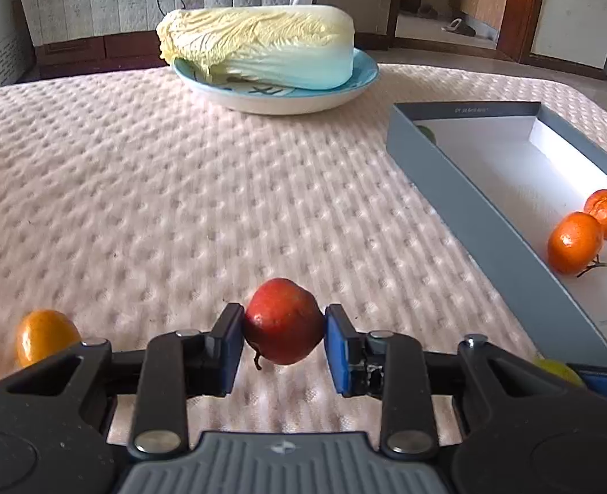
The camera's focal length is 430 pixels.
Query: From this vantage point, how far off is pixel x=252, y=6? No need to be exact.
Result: About 148 cm from the camera.
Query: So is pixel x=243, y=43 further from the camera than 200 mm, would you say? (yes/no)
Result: Yes
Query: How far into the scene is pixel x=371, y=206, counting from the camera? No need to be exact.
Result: Close to 28 cm.
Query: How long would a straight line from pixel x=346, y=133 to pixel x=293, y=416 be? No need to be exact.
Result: Around 25 cm.
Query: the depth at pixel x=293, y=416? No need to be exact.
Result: I'd estimate 17 cm.
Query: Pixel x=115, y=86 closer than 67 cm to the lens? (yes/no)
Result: Yes
